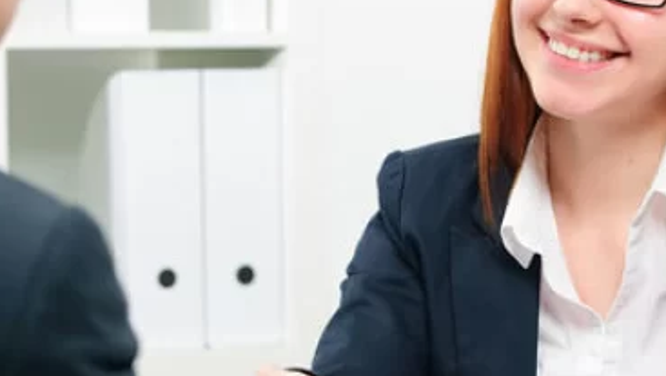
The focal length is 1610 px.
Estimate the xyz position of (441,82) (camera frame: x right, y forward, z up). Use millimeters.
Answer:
(190, 2811, 184)

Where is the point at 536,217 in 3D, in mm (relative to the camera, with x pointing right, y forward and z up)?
(210, 1659, -30)

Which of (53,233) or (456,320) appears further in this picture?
(456,320)

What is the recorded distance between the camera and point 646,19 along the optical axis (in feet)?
5.16

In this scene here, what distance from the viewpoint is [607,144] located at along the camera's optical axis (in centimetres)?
168

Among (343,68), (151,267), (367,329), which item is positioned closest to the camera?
(367,329)

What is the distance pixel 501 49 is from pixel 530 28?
0.23 feet

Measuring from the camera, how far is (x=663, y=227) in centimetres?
164

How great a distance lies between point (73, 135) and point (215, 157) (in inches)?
17.0

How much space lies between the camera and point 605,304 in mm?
1625

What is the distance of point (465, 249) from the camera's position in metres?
1.67

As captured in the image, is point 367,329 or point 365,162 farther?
point 365,162

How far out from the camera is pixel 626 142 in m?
1.67

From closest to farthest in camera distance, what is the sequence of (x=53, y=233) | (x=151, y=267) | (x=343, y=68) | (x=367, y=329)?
(x=53, y=233) < (x=367, y=329) < (x=151, y=267) < (x=343, y=68)

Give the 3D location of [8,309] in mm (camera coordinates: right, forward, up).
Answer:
(-144, 718, -54)

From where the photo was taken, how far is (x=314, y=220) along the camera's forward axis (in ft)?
8.88

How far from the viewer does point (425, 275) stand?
168 cm

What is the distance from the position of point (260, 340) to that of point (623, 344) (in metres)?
0.82

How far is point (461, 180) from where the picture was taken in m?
1.72

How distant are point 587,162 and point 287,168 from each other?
688 millimetres

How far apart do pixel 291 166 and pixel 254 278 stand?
0.17 m

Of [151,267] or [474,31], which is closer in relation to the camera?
[151,267]

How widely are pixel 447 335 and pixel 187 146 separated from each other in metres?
0.71
